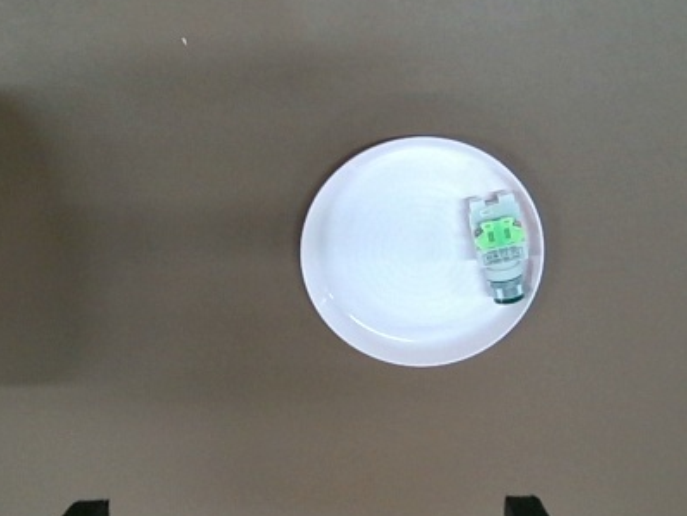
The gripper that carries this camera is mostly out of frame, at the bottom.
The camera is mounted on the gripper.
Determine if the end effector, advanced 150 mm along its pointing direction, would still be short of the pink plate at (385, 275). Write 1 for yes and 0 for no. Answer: 1
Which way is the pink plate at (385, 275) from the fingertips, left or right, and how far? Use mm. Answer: About 41 mm to the right.
